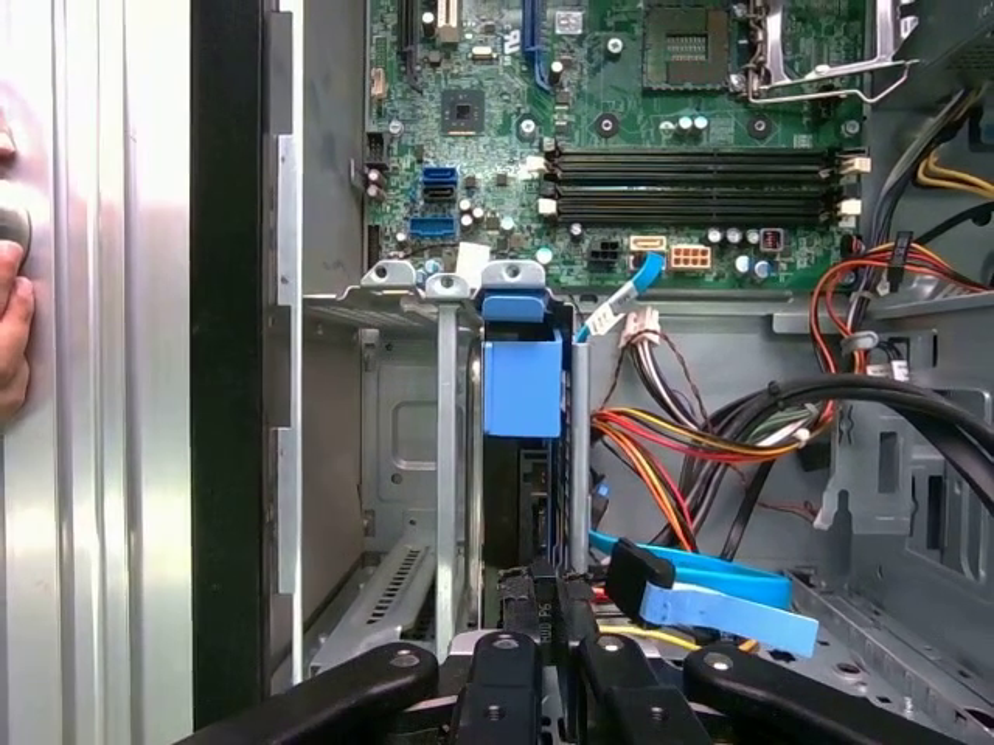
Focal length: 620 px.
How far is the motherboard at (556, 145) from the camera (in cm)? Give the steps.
Actual size ≈ 24.7 cm
Edges: (367, 145), (859, 145)
Size in the image = 859 - 367 = 492 px
Distance from the camera = focal length * actual size / size in the image = 620 * 24.7 / 492 = 31.1 cm
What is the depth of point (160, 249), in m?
0.339
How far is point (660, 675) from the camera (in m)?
0.108
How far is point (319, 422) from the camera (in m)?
0.253
